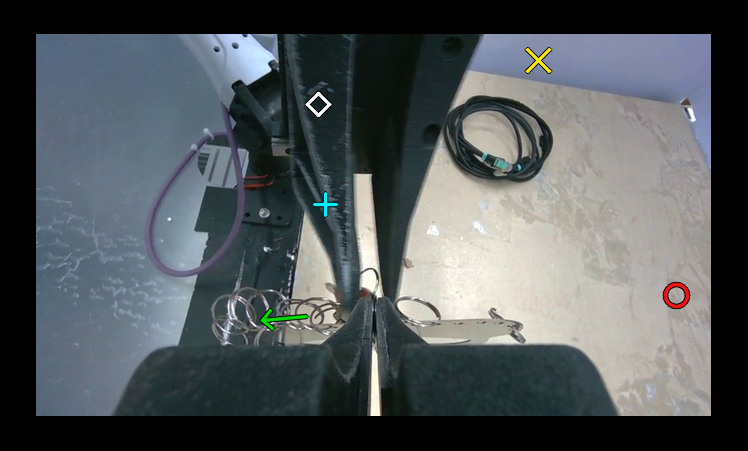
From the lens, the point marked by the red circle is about 50.1cm away.
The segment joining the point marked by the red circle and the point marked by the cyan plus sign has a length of 59.2cm.
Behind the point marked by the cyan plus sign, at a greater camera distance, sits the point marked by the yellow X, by 50.1cm.
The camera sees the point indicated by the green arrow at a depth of 40.0cm.
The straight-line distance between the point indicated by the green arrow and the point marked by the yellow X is 65.3cm.
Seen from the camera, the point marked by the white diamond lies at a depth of 11.9cm.
